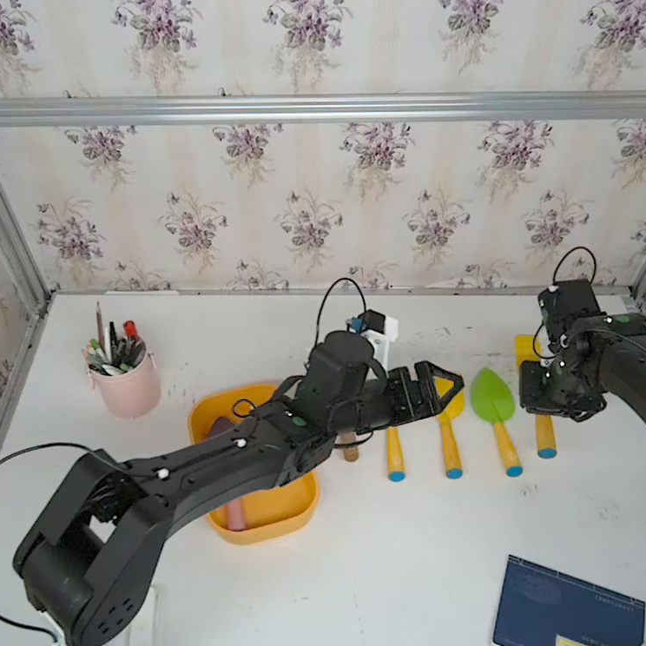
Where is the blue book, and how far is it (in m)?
(581, 626), 0.836 m
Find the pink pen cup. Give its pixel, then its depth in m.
(120, 367), 0.956 m
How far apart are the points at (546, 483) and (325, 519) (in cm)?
34.5
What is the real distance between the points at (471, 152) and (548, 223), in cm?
22.9
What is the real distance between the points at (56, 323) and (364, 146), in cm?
66.0
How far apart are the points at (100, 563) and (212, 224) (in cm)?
79.0
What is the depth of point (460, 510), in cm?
95.5
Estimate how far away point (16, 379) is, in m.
1.160
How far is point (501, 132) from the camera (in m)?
1.036
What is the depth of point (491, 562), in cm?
89.6
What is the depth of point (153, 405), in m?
1.058
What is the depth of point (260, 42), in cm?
92.1
